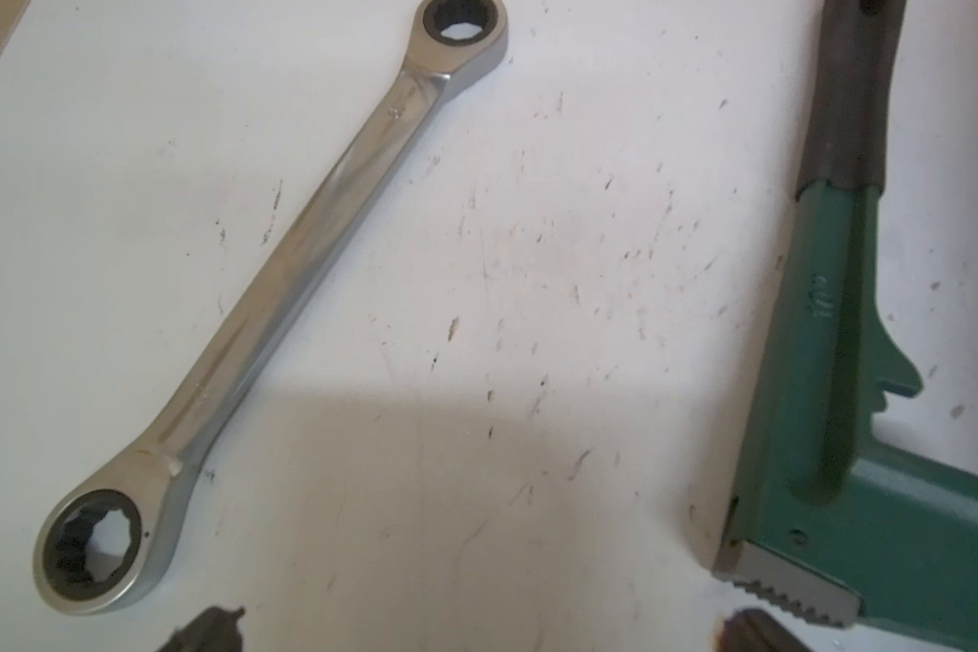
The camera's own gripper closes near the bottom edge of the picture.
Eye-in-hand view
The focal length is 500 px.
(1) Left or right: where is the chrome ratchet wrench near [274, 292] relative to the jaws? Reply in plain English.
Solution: Relative to my fingers, the chrome ratchet wrench near [274, 292] is on my left.
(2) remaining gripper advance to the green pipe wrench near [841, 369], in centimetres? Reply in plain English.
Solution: Along the gripper's pointing direction, the green pipe wrench near [841, 369] lies ahead of the fingertips by 5.6 centimetres.
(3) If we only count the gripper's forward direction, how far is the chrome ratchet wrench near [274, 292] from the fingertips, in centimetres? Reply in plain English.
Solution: The forward offset of the chrome ratchet wrench near [274, 292] from the gripper's fingertips along the gripper's pointing direction is 9.0 centimetres.
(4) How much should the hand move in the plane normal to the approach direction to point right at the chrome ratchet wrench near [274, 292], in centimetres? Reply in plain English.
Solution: To line the gripper up with the chrome ratchet wrench near [274, 292] in its own frame, it should move 6.8 centimetres to the left and 3.0 centimetres up.
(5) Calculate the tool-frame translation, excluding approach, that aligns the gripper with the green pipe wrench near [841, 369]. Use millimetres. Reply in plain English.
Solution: The sideways and vertical offset from the gripper's axis to the green pipe wrench near [841, 369] is 97 millimetres to the right and 23 millimetres up.
